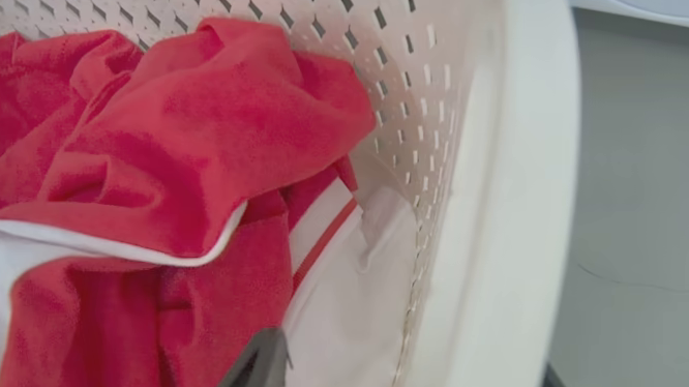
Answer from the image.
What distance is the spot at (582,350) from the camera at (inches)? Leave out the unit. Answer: 7.3
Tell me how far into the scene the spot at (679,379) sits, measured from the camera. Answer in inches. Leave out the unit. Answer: 6.9
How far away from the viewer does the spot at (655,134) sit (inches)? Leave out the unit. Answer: 8.1
